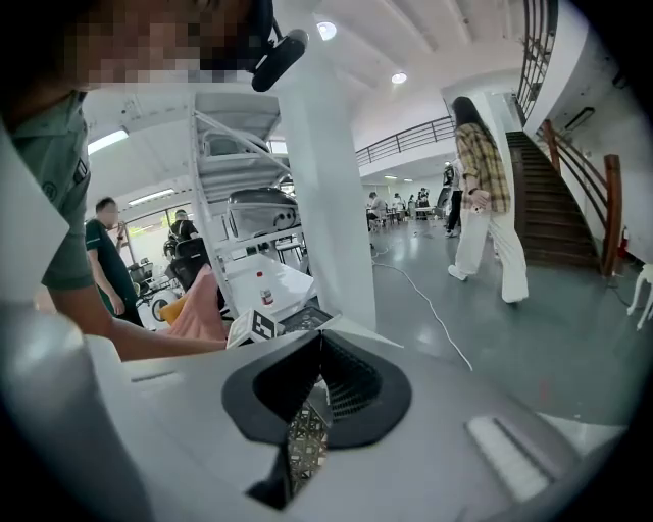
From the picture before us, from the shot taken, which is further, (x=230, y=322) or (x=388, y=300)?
(x=230, y=322)

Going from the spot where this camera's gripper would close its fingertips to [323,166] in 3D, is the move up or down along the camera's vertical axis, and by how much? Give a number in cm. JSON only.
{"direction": "up", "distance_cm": 41.5}

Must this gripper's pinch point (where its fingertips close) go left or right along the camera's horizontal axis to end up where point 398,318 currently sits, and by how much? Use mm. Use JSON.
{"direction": "right", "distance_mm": 535}

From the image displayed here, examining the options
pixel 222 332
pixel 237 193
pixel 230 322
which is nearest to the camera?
pixel 237 193

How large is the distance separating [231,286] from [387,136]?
7.100 meters

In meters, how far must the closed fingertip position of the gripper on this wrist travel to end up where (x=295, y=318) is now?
0.691

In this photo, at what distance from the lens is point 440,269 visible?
1.539 metres

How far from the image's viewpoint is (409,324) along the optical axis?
942 millimetres

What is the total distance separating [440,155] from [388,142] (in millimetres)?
2144

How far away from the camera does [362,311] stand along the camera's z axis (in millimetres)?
799

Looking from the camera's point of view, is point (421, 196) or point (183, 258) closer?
point (183, 258)

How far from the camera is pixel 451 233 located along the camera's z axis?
2680mm

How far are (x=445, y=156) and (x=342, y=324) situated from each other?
21.126 ft

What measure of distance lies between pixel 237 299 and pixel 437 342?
1.406 metres

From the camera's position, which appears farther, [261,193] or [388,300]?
[388,300]

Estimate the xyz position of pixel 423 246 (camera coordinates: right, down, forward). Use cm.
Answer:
(170.0, -17.7, 243.5)

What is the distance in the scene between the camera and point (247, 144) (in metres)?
0.637

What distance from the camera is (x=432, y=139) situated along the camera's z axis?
3.968 m

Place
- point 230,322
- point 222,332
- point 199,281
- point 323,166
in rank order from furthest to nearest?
point 230,322 > point 222,332 > point 199,281 > point 323,166

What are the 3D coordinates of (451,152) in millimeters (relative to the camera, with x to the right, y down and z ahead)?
(4060, -3384, 3624)

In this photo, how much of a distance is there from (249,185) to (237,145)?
0.511 meters

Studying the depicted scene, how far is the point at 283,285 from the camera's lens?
1187 mm

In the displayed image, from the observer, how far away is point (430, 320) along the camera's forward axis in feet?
3.011

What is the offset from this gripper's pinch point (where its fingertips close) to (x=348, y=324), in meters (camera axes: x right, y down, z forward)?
(0.078, 0.170, 0.368)

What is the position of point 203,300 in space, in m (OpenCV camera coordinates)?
(-0.952, 0.341, 0.988)

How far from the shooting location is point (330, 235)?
0.627 meters

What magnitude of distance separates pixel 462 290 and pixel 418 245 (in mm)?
1571
